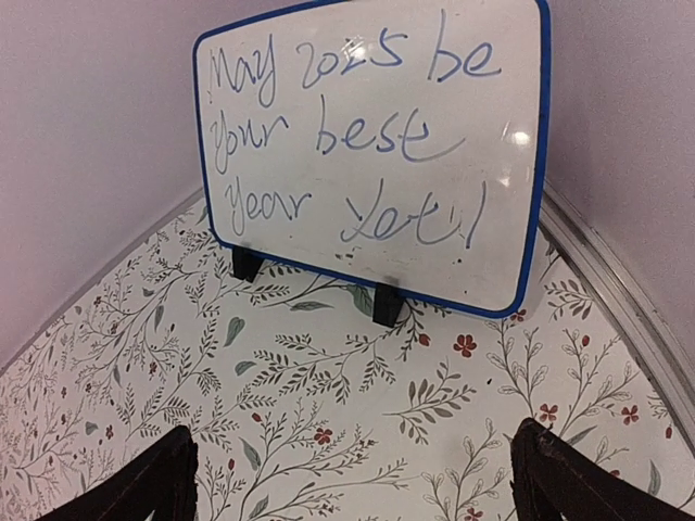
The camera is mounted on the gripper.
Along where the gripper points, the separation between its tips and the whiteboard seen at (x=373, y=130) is 18.3 cm.
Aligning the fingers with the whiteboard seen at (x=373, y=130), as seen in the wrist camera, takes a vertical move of 6.4 cm up.
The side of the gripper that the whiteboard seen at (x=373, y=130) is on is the right.
